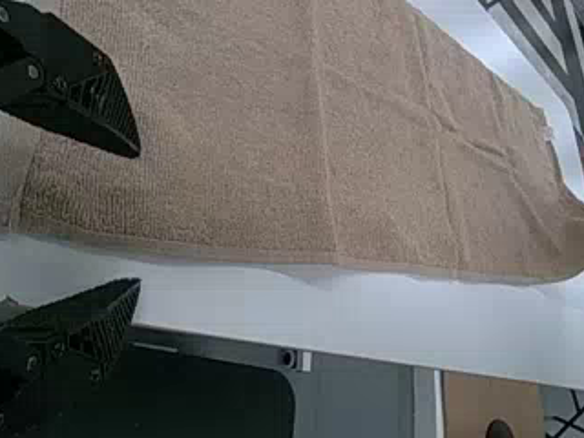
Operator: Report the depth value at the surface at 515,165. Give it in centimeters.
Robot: Its depth is about 57.9 centimeters.
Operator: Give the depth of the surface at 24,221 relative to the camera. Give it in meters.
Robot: 0.168 meters or so.
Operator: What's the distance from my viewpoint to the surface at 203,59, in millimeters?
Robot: I'd say 254 millimeters.
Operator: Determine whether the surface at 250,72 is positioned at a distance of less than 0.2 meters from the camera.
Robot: No
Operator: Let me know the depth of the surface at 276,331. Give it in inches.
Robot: Around 9.5 inches.
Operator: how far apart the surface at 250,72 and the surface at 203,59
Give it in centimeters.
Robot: Best guess: 3.8 centimeters.
